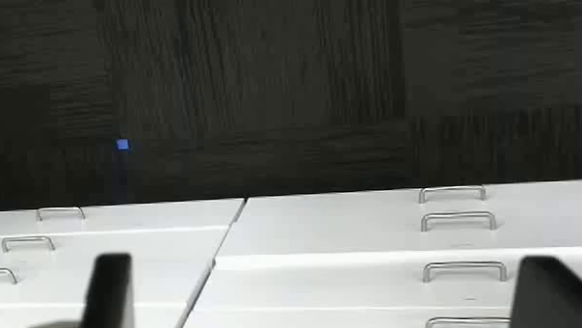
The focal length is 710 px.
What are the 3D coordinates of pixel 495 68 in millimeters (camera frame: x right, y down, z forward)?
(378, -176, 1413)

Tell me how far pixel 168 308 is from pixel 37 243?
1.433 feet

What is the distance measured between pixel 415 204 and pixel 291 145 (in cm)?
32.4

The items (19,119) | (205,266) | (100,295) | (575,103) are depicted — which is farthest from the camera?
(19,119)

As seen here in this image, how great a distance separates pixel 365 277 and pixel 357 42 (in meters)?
0.533

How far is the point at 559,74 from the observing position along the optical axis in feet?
4.602

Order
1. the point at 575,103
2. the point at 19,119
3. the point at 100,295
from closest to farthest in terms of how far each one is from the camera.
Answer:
the point at 100,295 < the point at 575,103 < the point at 19,119

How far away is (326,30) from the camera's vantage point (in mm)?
1426

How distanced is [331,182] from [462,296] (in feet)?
1.895

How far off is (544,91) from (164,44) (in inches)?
29.37

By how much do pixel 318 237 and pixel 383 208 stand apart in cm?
15.8

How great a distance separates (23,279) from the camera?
3.927 feet

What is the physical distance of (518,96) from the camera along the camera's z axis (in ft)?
4.677

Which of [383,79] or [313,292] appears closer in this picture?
[313,292]

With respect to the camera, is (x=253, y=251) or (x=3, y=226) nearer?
(x=253, y=251)

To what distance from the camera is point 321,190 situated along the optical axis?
1.548 meters

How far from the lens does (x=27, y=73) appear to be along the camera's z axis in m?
1.543

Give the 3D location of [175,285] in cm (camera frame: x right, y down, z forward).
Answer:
(-18.5, 19.5, 111.4)

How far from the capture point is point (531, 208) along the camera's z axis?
1.248m

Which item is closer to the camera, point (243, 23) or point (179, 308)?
point (179, 308)

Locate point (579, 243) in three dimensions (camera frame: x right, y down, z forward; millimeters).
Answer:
(420, 120, 1107)

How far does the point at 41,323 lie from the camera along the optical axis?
3.408ft

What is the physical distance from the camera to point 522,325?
6.48 inches
